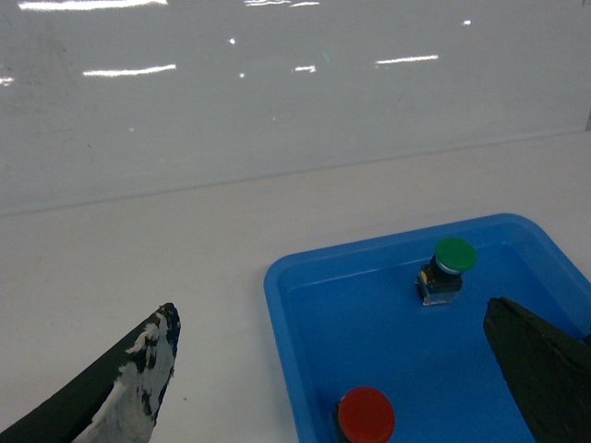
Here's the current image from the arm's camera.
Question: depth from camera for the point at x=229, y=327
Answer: roughly 0.368 m

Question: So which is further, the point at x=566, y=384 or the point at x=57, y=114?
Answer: the point at x=57, y=114

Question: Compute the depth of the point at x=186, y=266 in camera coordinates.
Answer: roughly 0.415 m

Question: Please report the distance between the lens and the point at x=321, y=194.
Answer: roughly 0.500 m

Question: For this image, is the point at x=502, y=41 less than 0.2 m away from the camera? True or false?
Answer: false

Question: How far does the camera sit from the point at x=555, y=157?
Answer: roughly 0.575 m

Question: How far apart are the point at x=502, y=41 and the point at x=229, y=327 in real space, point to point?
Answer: roughly 0.533 m

